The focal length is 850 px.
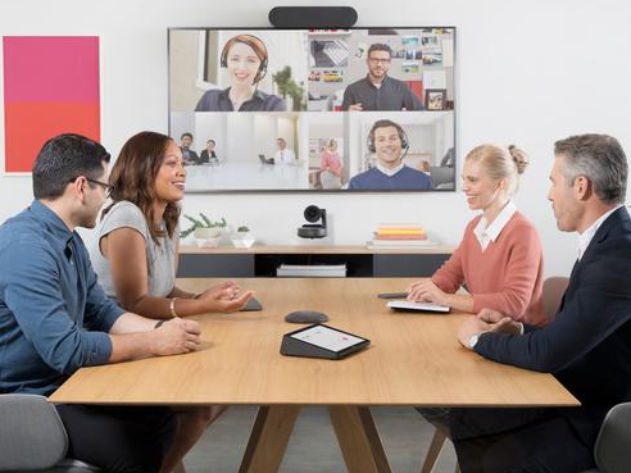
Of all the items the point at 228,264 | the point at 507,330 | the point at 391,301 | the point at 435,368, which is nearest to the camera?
the point at 435,368

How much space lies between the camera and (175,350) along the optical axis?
2.31 m

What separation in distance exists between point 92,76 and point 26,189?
0.77 meters

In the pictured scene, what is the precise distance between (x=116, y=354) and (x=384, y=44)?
319 centimetres

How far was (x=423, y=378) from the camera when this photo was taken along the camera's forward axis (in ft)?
6.78

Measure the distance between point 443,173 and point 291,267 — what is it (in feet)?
3.54

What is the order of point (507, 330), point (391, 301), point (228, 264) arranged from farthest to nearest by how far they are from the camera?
point (228, 264)
point (391, 301)
point (507, 330)

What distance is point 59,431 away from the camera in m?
2.20

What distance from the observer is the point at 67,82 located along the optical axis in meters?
4.97

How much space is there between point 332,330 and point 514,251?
909mm

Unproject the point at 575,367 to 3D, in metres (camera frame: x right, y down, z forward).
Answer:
(0.72, 0.36, 2.36)

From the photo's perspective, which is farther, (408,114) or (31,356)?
(408,114)

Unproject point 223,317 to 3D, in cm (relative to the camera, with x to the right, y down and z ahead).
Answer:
(-31, 27, 288)

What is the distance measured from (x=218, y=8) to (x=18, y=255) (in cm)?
306

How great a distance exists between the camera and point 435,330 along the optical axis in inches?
105

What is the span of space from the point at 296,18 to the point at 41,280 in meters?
3.05

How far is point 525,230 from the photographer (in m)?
3.09

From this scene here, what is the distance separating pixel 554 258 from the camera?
511 cm

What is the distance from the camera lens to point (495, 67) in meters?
4.99

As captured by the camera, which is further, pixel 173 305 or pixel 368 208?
pixel 368 208

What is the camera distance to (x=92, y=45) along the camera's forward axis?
496 cm

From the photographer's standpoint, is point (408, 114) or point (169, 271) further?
point (408, 114)

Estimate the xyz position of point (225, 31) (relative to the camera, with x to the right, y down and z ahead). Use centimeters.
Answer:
(-52, -119, 494)
